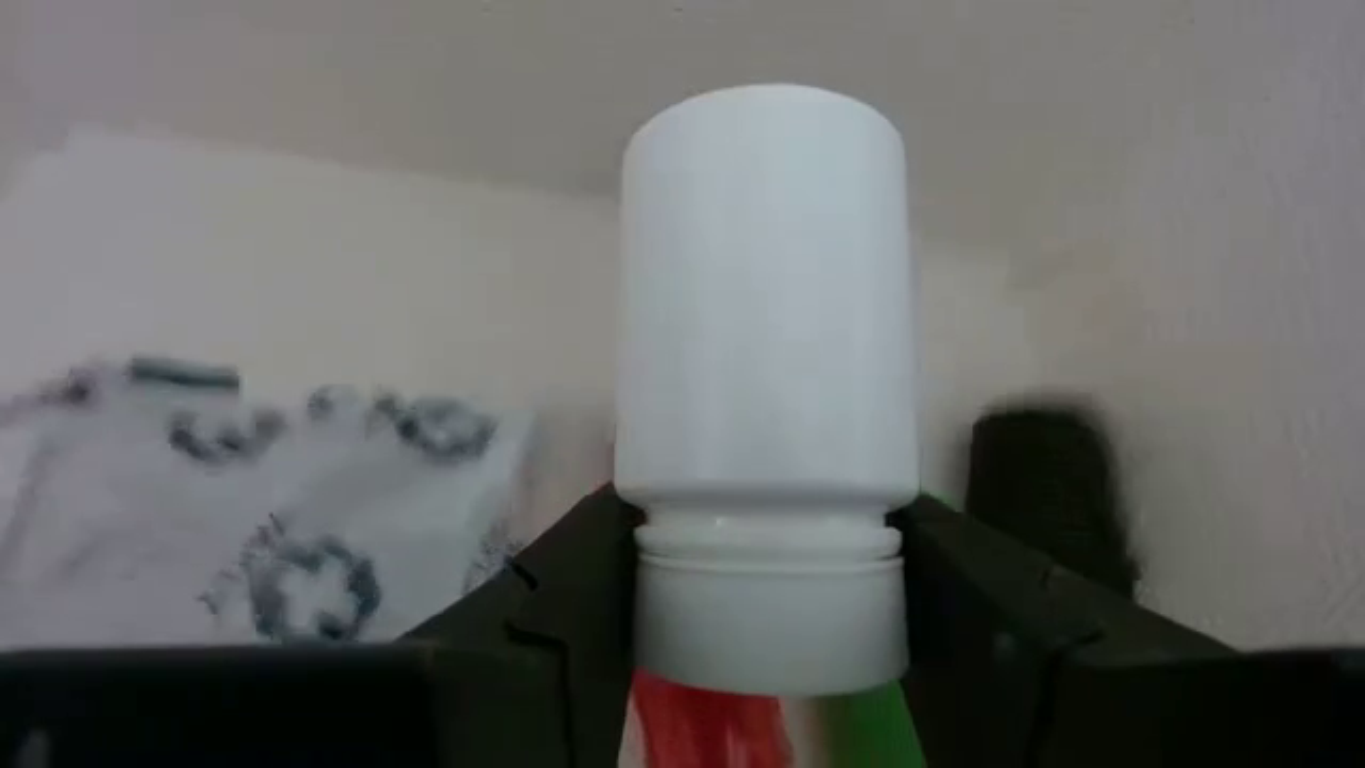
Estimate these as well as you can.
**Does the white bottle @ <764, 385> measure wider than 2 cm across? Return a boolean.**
True

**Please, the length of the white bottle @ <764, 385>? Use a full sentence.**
Measured end to end, the white bottle @ <764, 385> is approximately 75 mm.

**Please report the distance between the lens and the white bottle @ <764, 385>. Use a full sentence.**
From the lens, the white bottle @ <764, 385> is about 84 mm away.

